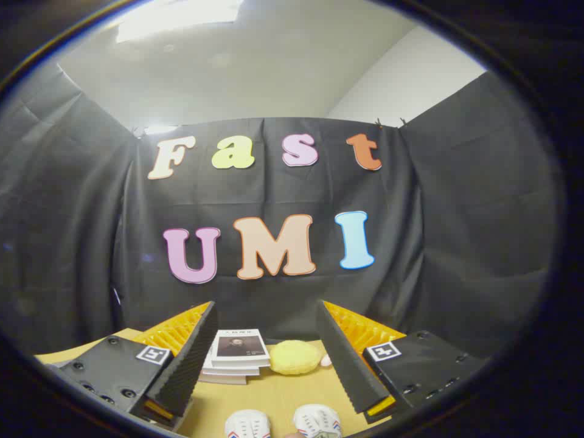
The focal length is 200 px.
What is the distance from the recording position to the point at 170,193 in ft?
3.096

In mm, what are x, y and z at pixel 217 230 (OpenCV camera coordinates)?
(-361, 65, 922)

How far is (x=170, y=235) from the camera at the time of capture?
0.892 meters

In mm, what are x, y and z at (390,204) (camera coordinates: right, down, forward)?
(548, -94, 1015)

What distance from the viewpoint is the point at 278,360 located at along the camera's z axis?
44.4cm

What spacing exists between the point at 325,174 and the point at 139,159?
3.804ft

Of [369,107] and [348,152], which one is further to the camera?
[369,107]

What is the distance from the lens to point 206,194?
3.169 ft

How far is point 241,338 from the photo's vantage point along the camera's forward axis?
0.555m

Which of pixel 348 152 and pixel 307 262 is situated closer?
pixel 307 262

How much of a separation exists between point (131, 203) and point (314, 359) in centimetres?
120.5

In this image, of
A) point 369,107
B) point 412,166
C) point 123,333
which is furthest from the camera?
point 369,107

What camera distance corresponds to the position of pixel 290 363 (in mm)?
426

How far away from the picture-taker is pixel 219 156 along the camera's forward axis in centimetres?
103.1

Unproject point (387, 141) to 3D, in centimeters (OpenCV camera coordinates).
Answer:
(64.6, -59.1, 113.2)

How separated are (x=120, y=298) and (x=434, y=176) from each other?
1.887m

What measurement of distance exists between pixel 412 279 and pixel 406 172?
27.71 inches

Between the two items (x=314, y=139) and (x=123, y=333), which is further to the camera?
(x=314, y=139)

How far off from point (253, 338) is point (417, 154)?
4.563ft

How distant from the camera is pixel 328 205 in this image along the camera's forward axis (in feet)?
3.312

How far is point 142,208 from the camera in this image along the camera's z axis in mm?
878

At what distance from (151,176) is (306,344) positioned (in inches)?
48.95

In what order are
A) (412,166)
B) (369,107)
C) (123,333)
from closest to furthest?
(123,333) < (412,166) < (369,107)
